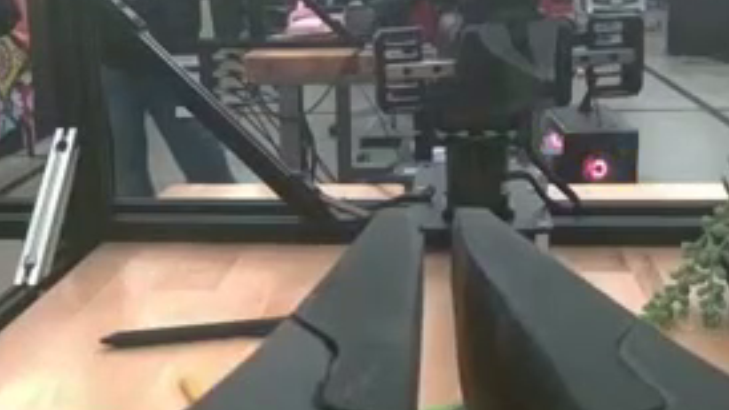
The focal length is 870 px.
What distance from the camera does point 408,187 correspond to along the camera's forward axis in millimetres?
909

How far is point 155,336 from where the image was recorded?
606 mm

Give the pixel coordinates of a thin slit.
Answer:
[440, 222]

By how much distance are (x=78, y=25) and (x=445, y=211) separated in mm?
359

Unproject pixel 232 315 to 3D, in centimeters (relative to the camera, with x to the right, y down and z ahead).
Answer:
(-9.6, 7.9, 64.6)

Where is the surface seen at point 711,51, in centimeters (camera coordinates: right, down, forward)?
(192.0, -84.9, 477.1)

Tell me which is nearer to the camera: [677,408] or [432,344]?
[677,408]

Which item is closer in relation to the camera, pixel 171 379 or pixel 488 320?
pixel 488 320

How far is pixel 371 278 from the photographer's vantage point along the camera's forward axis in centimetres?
8.6

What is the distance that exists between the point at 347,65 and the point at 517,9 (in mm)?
1468

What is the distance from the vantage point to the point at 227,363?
57.8cm

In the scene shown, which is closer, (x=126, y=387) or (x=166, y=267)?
(x=126, y=387)

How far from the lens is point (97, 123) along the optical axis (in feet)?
2.533

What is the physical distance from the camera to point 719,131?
378.4cm

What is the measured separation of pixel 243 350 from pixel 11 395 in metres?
0.145

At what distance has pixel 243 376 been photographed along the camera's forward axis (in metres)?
0.068

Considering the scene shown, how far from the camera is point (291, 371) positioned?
68mm

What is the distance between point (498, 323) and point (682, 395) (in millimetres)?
24
